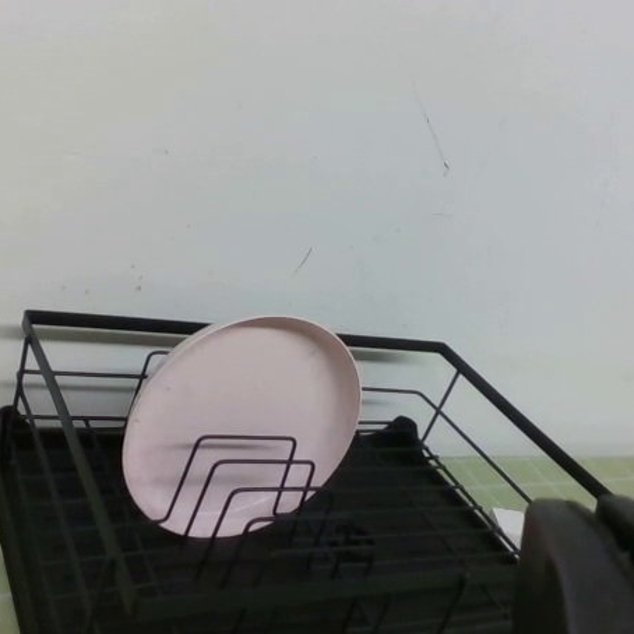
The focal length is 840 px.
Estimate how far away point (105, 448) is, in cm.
71.0
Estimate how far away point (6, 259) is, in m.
0.639
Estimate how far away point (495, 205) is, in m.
0.800
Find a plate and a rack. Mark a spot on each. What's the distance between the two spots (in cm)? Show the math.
Plate: at (271, 383), depth ≈ 62.5 cm
Rack: at (408, 608), depth ≈ 64.8 cm
Gap in the image plane ≈ 20.2 cm
Depth gap = 64.8 − 62.5 = 2.3 cm
Straight-line distance = √(gap in the image plane² + depth gap²) = √(20.2² + 2.3²) = 20.3 cm
